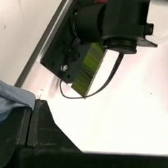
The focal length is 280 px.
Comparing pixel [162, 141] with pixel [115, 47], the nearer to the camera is pixel [115, 47].
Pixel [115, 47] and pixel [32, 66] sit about 0.125 m from each other.
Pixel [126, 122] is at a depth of 0.601 m.
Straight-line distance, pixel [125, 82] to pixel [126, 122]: 0.083 m.
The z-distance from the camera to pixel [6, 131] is 0.094 m.
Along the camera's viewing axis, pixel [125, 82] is 0.583 m out.
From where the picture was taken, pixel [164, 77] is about 0.687 m away.
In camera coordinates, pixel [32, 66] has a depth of 0.419 m.
